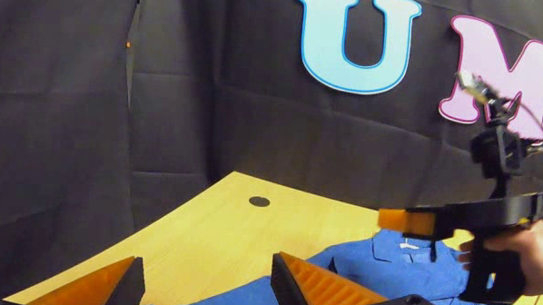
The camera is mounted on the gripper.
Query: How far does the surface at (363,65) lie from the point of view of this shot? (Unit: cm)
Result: about 67.8 cm
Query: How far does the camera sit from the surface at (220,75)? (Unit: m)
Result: about 0.823 m
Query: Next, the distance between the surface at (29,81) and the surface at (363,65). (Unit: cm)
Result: about 81.4 cm
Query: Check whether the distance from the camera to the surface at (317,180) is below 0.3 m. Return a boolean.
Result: false
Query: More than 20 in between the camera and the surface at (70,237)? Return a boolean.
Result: true
